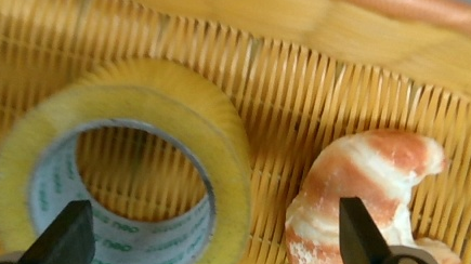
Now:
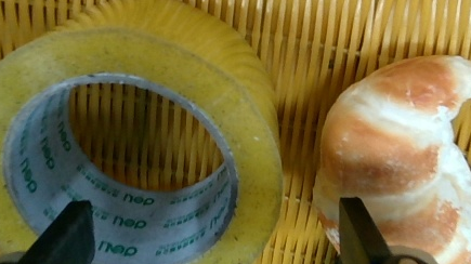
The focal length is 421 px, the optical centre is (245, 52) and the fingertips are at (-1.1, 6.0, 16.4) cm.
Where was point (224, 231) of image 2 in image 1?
[200, 254]
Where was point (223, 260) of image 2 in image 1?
out of view
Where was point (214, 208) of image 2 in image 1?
[192, 237]
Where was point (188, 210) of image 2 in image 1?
[168, 239]
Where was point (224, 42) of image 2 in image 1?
[215, 101]
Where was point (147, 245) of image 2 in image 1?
out of view
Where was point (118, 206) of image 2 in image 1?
[108, 231]
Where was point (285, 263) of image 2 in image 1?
out of view
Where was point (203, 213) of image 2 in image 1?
[181, 241]
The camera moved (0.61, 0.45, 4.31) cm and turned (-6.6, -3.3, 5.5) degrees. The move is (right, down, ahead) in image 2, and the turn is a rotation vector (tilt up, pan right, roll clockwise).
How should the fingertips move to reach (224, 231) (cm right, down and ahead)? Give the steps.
Same point in image 1: (200, 254)
Lens distortion: small
Without the rotation = (200, 254) rotated by (6.6, 3.3, -5.5) degrees = (242, 199)
Shift in y = 199 − 231 = -32 px
Pixels from centre = 199 − 52 = 147 px
Depth = (focal length × move down − pixels from centre × move ahead) ÷ shift = (421 × 0.45 − 147 × 4.31) ÷ (-32) = (189.45 − 633.57) ÷ (-32) = -444.12 ÷ (-32) = 13.9 cm
Right of the camera = (x − centre x) × depth ÷ focal length = (224 − 245) × 13.9 ÷ 421 = -0.7 cm
Down from the camera = (y − centre y) × depth ÷ focal length = (231 − 52) × 13.9 ÷ 421 = 5.9 cm
Offset = (right, down, depth) − fingertips = (-0.7, 5.9, 13.9) − (-1.1, 6.0, 16.4) = (0.4, -0.1, -2.5) cm
Between the fingers? yes
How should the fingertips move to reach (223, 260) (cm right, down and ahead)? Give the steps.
Same point in image 1: out of view, so can't triangulate
Depth by eye ≈ 15.0 cm
Right of the camera = (x − centre x) × depth ÷ focal length = (223 − 245) × 15.0 ÷ 421 = -0.8 cm
Down from the camera = (y − centre y) × depth ÷ focal length = (260 − 52) × 15.0 ÷ 421 = 7.4 cm
Offset = (right, down, depth) − fingertips = (-0.8, 7.4, 15.0) − (-1.1, 6.0, 16.4) = (0.3, 1.4, -1.4) cm
Between the fingers? maybe
